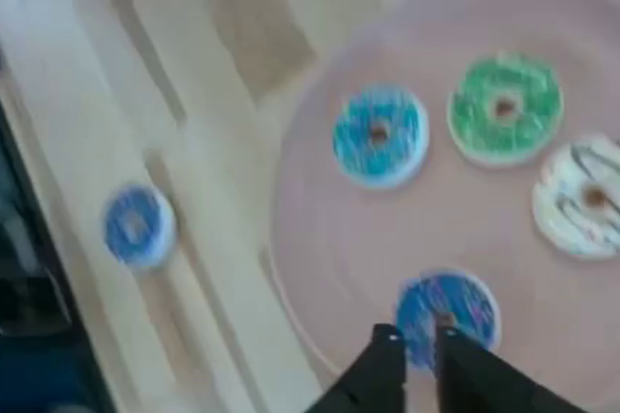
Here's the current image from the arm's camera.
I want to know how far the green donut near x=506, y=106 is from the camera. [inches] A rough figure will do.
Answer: Roughly 8 inches.
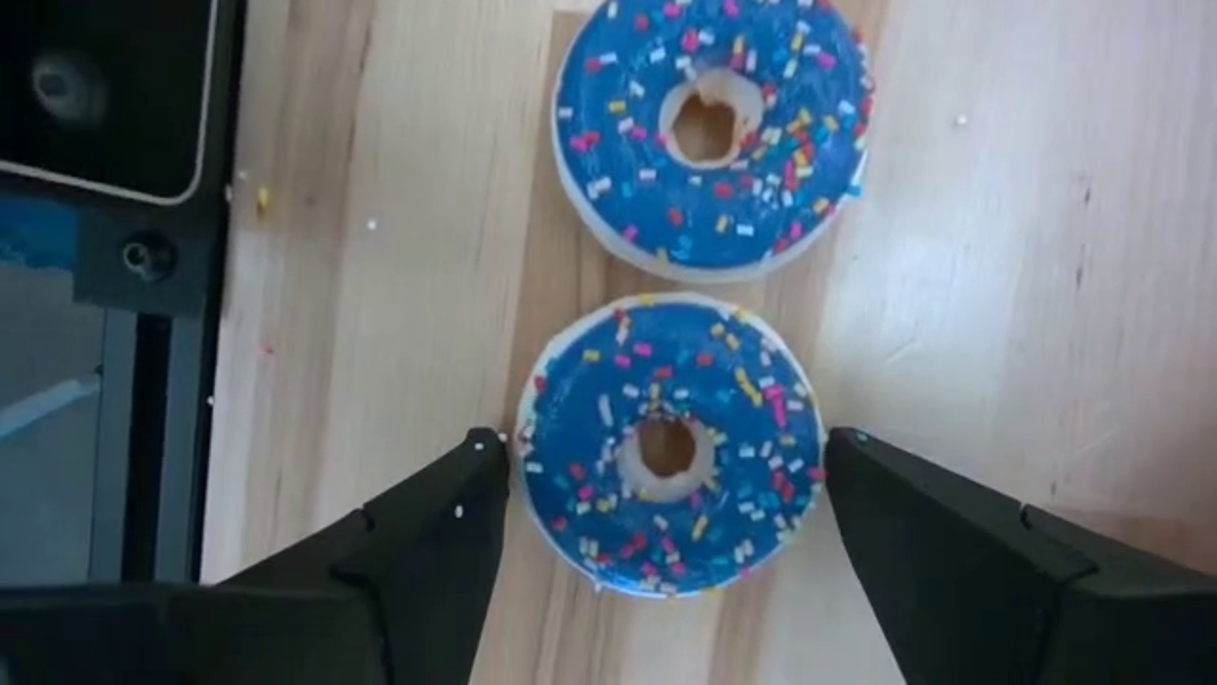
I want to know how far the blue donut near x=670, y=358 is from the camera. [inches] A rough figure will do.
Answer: Roughly 4 inches.
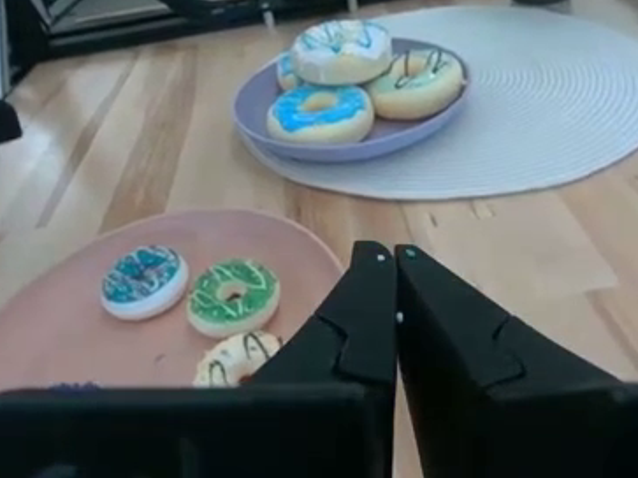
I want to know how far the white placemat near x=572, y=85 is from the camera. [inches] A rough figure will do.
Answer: Roughly 19 inches.
